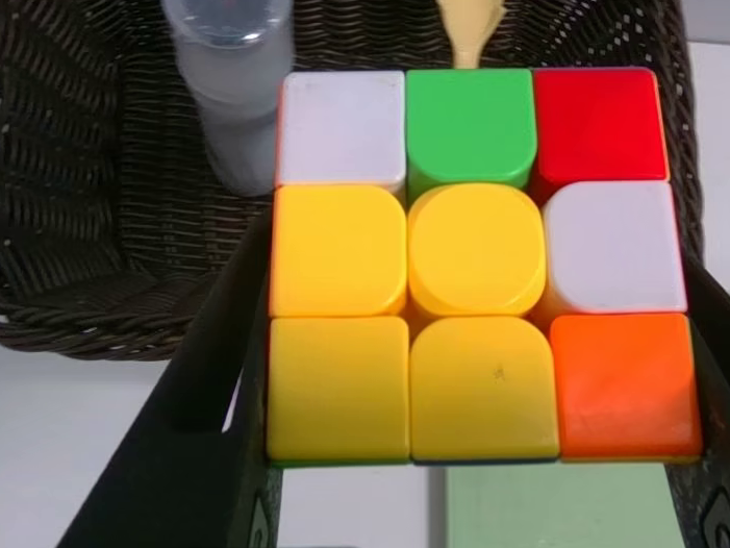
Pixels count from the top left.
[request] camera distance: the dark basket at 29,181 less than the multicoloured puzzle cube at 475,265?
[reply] No
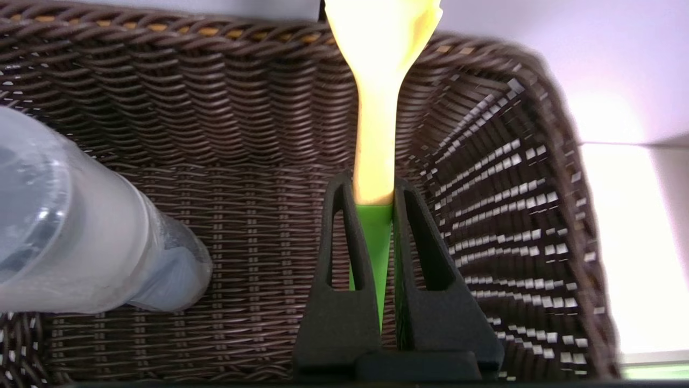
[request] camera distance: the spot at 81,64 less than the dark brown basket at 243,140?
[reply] Yes
